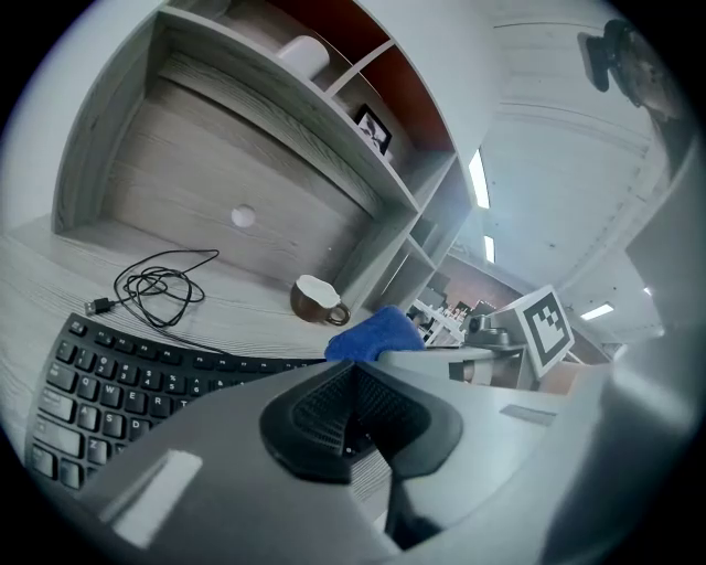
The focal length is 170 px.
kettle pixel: not in frame
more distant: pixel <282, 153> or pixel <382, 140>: pixel <382, 140>
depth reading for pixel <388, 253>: 405 millimetres
